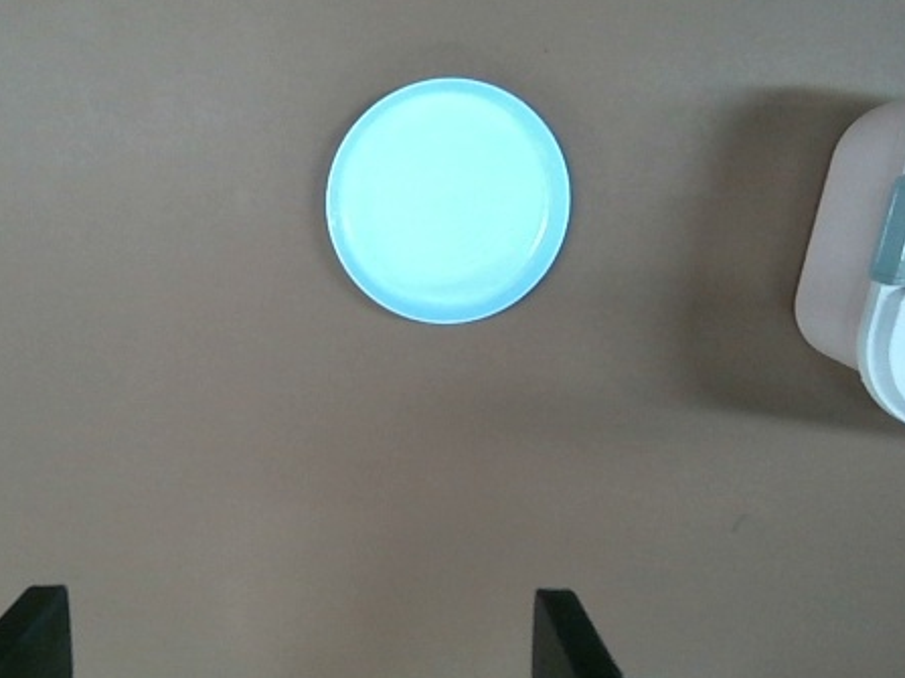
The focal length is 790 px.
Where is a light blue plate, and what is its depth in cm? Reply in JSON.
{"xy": [450, 177], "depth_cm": 60.8}
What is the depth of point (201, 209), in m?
0.627
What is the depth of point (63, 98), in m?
0.614
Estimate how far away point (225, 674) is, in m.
0.706
